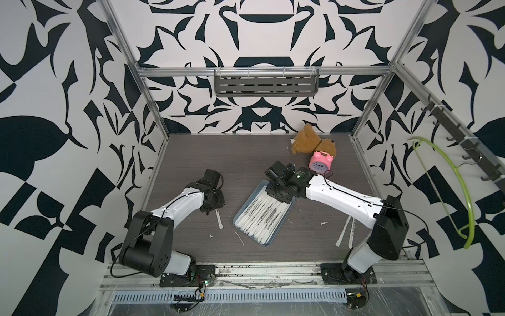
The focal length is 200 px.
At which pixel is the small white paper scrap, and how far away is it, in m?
(239, 237), 0.850 m
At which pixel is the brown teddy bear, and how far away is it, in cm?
(308, 140), 107.9 cm
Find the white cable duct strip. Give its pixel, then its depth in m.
(205, 296), 0.715 m
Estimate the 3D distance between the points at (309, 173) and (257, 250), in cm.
43.7
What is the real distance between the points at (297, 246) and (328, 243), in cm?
13.4
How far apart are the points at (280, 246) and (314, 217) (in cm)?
20.6
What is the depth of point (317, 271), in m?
0.772
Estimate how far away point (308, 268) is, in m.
0.776
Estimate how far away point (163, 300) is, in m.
0.709
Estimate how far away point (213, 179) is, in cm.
74.1
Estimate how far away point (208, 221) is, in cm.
89.2
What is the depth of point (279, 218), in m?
0.893
